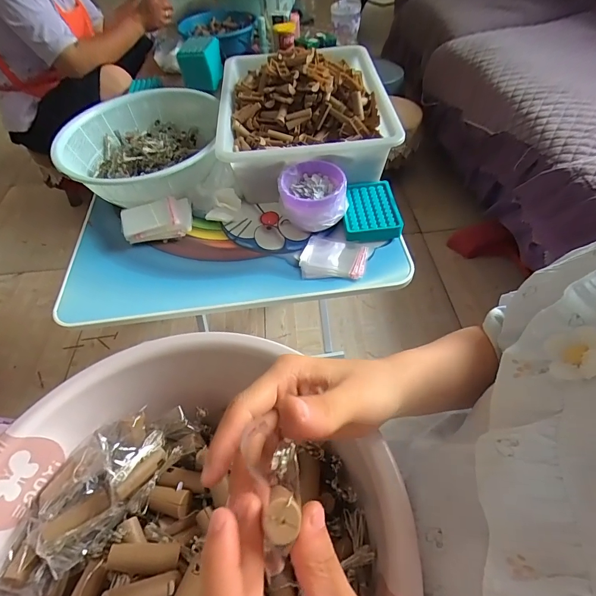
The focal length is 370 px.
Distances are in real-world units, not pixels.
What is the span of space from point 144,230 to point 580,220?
2.860 ft

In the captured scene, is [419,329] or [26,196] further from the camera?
[26,196]

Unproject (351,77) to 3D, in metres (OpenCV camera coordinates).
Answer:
(0.097, -0.402, 0.672)

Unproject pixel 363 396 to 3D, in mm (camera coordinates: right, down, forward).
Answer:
(33, 50, 188)

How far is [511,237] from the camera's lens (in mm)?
1188

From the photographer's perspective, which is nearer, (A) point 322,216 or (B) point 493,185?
(A) point 322,216

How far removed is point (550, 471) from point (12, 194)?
177.0 centimetres

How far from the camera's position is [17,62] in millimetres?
1070

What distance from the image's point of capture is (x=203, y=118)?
0.795 m

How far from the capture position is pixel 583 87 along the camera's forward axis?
93.6 centimetres

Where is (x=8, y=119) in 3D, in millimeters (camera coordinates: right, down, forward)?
(-921, -566, 1168)

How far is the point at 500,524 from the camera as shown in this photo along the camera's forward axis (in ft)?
0.657

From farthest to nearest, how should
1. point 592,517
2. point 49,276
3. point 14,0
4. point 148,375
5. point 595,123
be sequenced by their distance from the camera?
point 49,276
point 14,0
point 595,123
point 148,375
point 592,517

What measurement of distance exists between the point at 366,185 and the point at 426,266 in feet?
2.074

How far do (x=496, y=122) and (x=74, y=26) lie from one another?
1.319 m

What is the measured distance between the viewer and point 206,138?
84.6 cm

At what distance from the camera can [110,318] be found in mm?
574

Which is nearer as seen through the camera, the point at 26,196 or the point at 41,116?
the point at 41,116

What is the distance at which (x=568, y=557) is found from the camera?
176mm

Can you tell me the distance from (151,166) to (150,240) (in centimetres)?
18.4

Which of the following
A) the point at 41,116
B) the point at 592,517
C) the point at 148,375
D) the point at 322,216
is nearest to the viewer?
the point at 592,517

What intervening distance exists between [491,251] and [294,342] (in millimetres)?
714

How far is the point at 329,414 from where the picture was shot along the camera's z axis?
168mm
